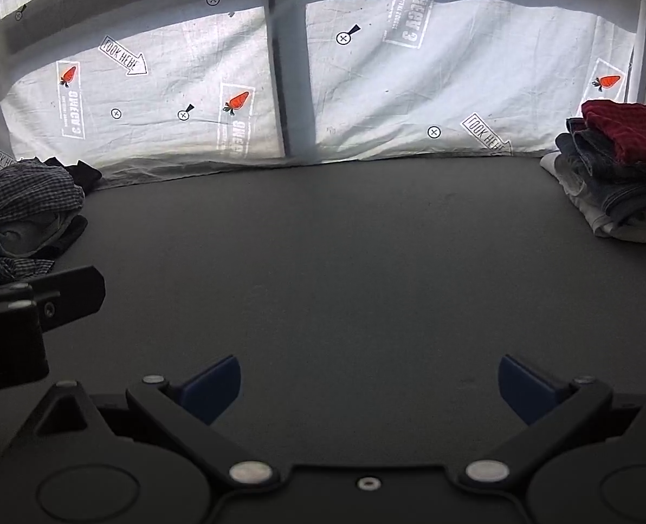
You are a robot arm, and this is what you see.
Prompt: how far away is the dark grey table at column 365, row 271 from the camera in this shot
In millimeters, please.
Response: 555 millimeters or so.

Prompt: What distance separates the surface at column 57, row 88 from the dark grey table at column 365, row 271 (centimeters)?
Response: Best guess: 93 centimeters.

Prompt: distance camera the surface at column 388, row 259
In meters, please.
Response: Maybe 0.57 meters.

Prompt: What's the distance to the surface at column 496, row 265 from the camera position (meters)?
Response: About 0.53 meters from the camera.

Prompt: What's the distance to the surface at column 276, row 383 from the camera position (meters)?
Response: Somewhere near 0.41 meters.

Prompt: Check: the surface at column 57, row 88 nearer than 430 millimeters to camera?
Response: No.

